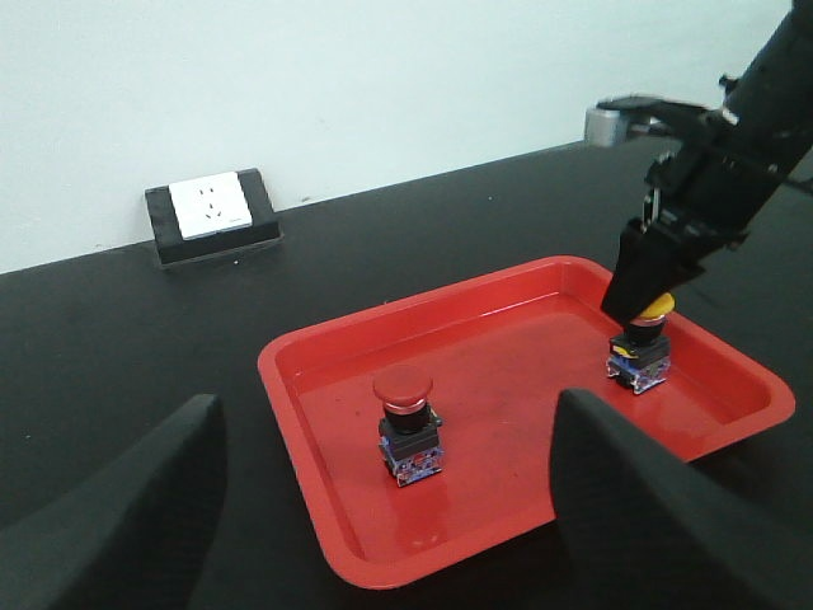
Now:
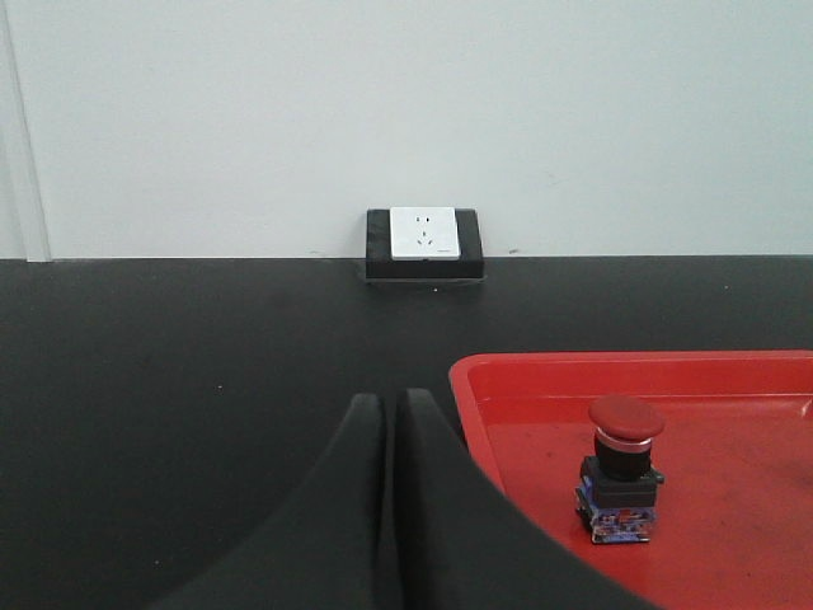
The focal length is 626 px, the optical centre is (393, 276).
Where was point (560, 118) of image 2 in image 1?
[317, 64]
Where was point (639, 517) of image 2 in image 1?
[430, 456]
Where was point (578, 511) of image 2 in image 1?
[384, 462]
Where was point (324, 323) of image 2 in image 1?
[127, 329]
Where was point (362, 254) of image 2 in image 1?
[153, 238]
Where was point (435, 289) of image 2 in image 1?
[235, 261]
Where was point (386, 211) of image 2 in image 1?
[165, 189]
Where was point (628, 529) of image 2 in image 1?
[423, 467]
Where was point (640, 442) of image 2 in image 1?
[416, 403]
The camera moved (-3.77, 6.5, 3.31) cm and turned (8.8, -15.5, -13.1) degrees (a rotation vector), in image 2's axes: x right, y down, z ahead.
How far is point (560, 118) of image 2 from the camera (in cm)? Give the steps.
In image 1: (317, 64)
Lens distortion: small
With the camera's turn undone = (317, 64) rotated by (-8.8, 15.5, 13.1) degrees = (524, 172)
Disparity in y = 172 − 118 = 54 px
Pixels from centre = 172 − 276 = -104 px
Depth = (focal length × move down − pixels from centre × move ahead) / disparity = (626 × 6.5 − (-104) × 3.31) / 54 = (4069 − (-344.24)) / 54 = 4413.24 / 54 = 81.7 cm
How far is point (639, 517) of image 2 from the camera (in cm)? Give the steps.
In image 1: (430, 456)
Lens distortion: small
With the camera's turn undone = (430, 456) rotated by (-8.8, 15.5, 13.1) degrees = (554, 602)
Disparity in x = 554 − 639 = -85 px
Pixels from centre = 554 − 393 = 161 px
Depth = (focal length × move right − pixels from centre × move ahead) / disparity = (626 × (-3.77) − 161 × 3.31) / (-85) = (-2360.02 − 532.91) / (-85) = -2892.93 / (-85) = 34.0 cm
